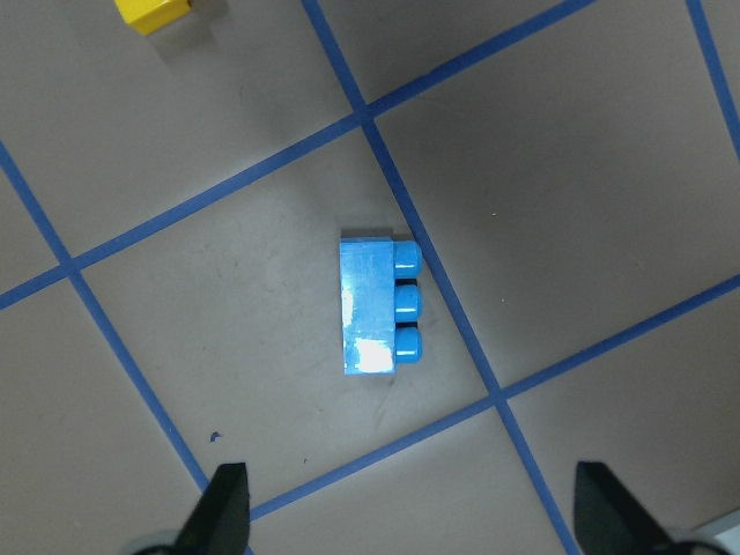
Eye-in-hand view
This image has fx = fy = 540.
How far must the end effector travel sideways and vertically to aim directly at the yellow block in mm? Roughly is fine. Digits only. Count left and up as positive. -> (+158, +201)
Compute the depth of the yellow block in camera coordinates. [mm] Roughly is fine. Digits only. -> 337
